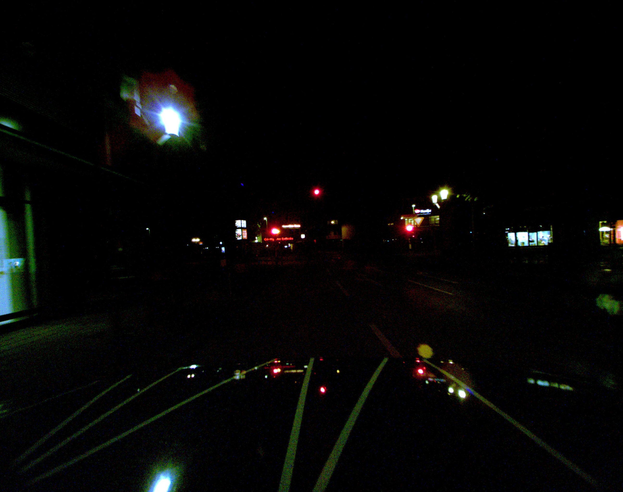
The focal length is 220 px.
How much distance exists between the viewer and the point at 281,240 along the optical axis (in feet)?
175

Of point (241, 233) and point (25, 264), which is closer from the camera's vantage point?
point (25, 264)

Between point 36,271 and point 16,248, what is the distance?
0.58m

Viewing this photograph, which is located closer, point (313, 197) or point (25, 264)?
point (25, 264)

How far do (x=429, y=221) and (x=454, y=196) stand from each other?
5.86 metres

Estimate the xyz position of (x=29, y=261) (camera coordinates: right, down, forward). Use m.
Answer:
(-6.37, 0.28, 4.92)

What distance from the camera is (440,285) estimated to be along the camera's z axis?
8.49 m

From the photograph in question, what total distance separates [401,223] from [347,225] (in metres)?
19.3

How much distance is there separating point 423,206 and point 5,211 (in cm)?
4567

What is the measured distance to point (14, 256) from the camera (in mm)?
4777

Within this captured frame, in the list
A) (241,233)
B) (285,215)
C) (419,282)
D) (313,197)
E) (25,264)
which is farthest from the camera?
(285,215)

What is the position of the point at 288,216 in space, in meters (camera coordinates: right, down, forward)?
(-6.10, -7.98, 54.10)

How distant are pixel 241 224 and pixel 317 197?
1191 centimetres

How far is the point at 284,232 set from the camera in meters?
53.9

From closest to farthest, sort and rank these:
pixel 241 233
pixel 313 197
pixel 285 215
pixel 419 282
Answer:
pixel 419 282, pixel 313 197, pixel 241 233, pixel 285 215

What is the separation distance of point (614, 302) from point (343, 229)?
187 ft

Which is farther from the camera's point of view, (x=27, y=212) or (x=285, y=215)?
(x=285, y=215)

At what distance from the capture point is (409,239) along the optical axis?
48404 mm

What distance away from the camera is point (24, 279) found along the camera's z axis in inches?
188

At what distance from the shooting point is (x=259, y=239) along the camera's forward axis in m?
52.4

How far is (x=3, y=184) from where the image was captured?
468 cm

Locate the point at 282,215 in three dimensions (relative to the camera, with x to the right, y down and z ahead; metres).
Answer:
(-7.39, -8.01, 53.68)

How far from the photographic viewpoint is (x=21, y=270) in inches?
187
